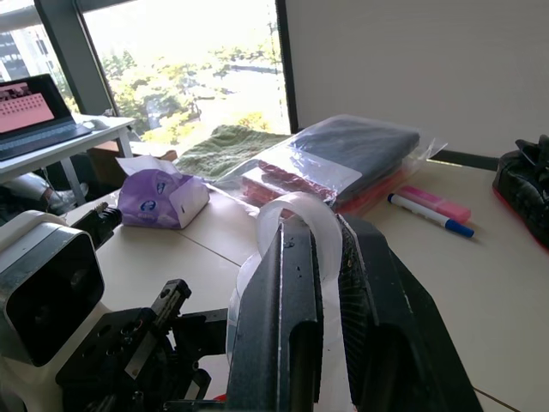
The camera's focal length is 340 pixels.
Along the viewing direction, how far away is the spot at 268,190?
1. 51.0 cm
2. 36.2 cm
1
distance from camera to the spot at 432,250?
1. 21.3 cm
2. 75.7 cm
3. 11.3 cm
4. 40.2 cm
4
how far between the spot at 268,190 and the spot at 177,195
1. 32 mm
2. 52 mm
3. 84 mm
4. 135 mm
4
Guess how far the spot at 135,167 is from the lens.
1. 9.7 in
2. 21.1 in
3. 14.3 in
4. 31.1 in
2
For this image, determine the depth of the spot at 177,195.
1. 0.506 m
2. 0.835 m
1
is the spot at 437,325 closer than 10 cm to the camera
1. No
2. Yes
2
